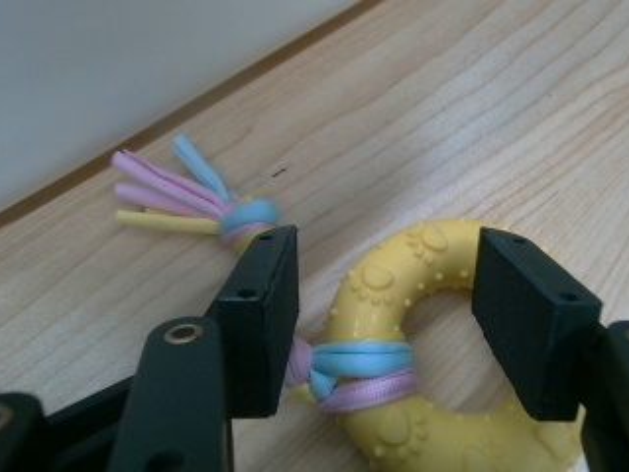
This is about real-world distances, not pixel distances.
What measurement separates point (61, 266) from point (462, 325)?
0.122 meters

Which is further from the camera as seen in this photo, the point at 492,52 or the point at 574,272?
the point at 492,52

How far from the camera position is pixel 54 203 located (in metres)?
0.145

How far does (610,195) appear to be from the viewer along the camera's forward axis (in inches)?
5.11

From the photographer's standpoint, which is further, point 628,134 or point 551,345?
point 628,134

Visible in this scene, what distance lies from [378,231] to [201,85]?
0.074 m

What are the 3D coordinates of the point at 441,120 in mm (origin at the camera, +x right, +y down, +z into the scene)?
(44, -40, 146)

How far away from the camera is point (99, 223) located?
5.56 inches

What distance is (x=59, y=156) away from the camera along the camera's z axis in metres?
0.131

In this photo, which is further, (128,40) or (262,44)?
(262,44)

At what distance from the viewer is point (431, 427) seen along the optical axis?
9.2cm

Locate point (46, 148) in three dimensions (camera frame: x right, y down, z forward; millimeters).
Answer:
(-76, -25, 126)

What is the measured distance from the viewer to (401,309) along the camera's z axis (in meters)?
0.105

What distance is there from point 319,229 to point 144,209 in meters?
0.057

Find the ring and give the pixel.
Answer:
(421, 258)

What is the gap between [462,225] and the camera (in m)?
0.104

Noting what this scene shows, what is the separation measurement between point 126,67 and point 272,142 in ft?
0.158

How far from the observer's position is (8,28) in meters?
0.097
